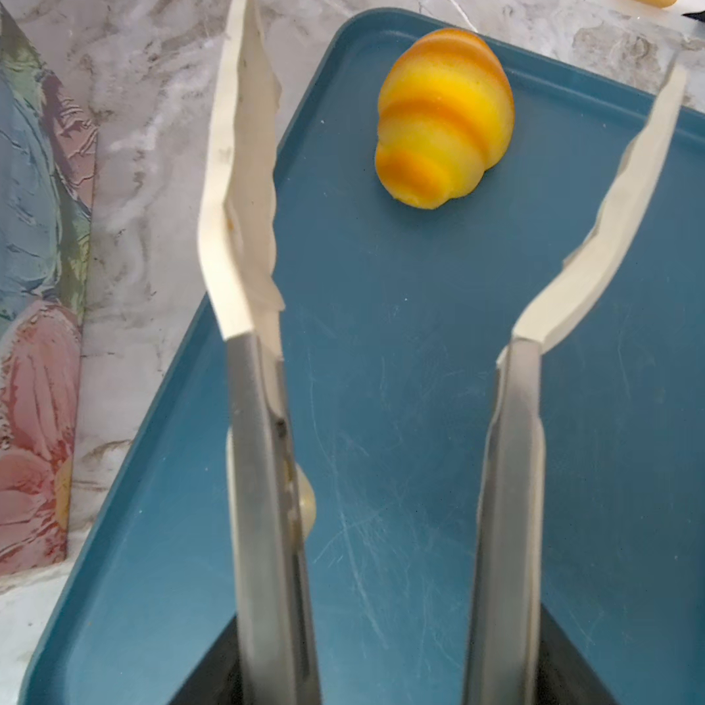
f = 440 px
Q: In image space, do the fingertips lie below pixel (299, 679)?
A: No.
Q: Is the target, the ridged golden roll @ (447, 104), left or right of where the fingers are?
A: The ridged golden roll @ (447, 104)? right.
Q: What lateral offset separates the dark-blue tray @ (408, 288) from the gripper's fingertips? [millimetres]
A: 11mm right, roughly.
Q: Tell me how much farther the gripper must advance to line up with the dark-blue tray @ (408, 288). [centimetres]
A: Something like 15.0cm.
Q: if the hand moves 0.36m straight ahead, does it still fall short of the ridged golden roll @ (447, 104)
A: No
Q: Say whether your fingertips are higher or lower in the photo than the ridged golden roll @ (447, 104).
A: In the photo, the fingertips appear lower than the ridged golden roll @ (447, 104).
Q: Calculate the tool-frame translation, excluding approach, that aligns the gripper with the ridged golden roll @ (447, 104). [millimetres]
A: The gripper should go 29mm right and 93mm up.
